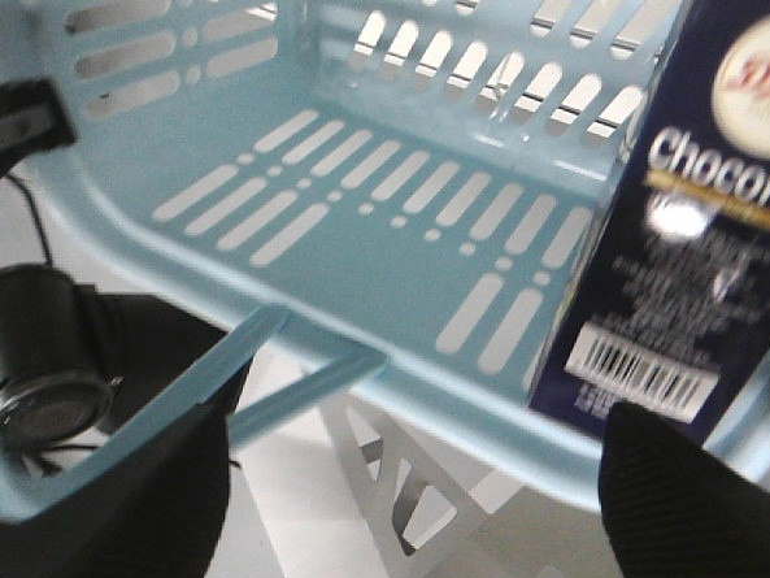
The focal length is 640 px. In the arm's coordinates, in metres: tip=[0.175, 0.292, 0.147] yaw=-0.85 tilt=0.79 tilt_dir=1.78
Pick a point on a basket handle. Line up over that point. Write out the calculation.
Basket handle: pixel (27, 496)
Spot straight below the gripper: (566, 410)
Offset right in the image ≈ -0.112 m
Offset up in the image ≈ -0.027 m
Image right, in the arm's axes = (cos(yaw), sin(yaw)) = (cos(-0.85), sin(-0.85)) = (0.660, -0.751)
Image up, in the arm's axes = (-sin(yaw), cos(yaw)) = (0.751, 0.660)
Move = offset right × image right + offset up × image up = -0.112 × (0.660, -0.751) + (-0.027) × (0.751, 0.660) = (-0.094, 0.066) m
Target = tip + move = (0.175, 0.292) + (-0.094, 0.066) = (0.081, 0.358) m
Length of the move = √((-0.094)² + 0.066²) = 0.115 m
Lined up before moving (within 0.02 m)? 0.115 ≥ 0.02, so no
